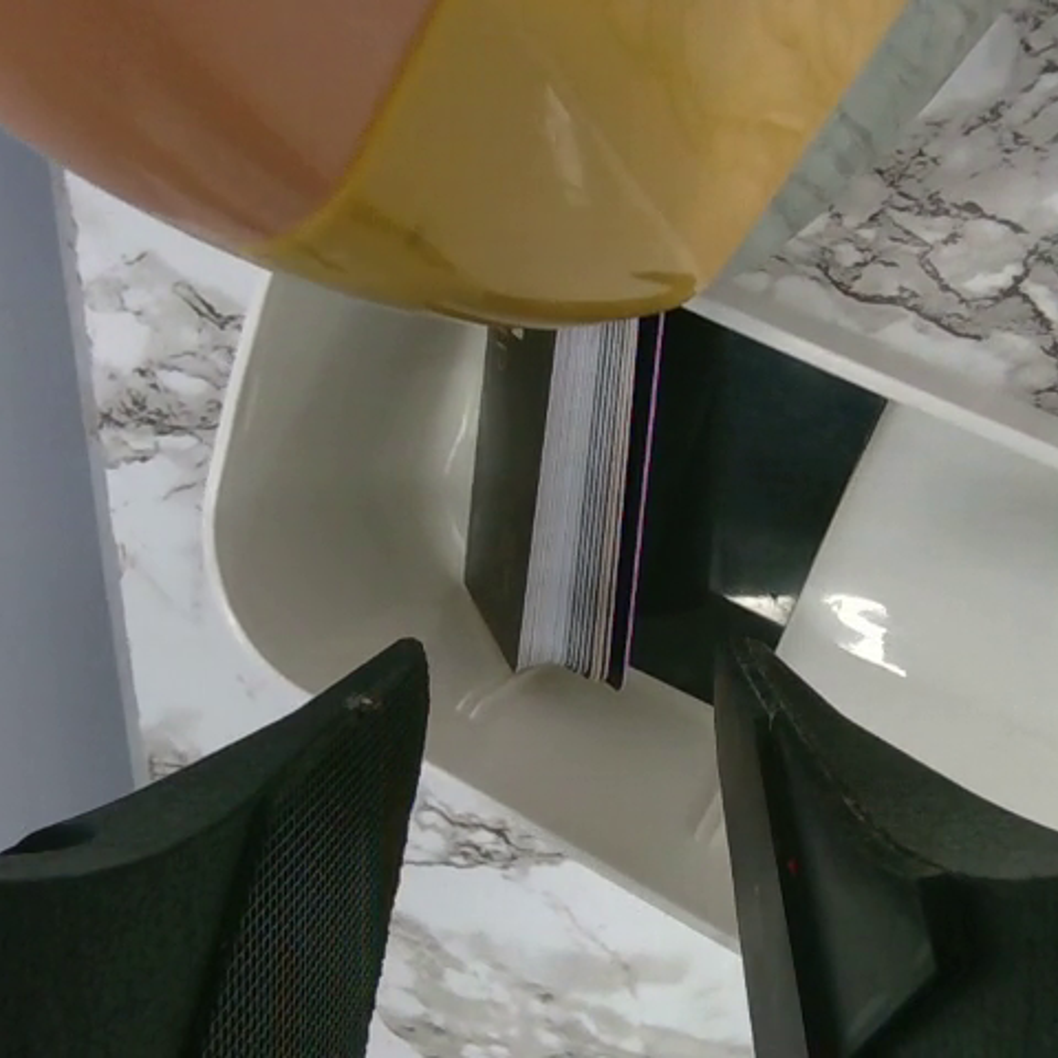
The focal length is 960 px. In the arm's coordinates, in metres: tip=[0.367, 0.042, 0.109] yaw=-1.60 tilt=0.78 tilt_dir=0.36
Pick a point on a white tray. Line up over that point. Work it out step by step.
White tray: pixel (336, 552)
Where the gripper would land: (709, 559)
Error right in the image ≈ -0.077 m
Error up in the image ≈ 0.004 m
Image right, in the arm's axes = (cos(yaw), sin(yaw)) = (cos(-1.60), sin(-1.60)) = (-0.029, -1.000)
Image up, in the arm's axes = (-sin(yaw), cos(yaw)) = (1.000, -0.029)
Move = error right × image right + error up × image up = -0.077 × (-0.029, -1.000) + 0.004 × (1.000, -0.029) = (0.006, 0.077) m
Target = tip + move = (0.367, 0.042) + (0.006, 0.077) = (0.373, 0.119) m
Length of the move = √(0.006² + 0.077²) = 0.077 m
Lined up to begin with (within 0.02 m)? 0.077 ≥ 0.02, so no
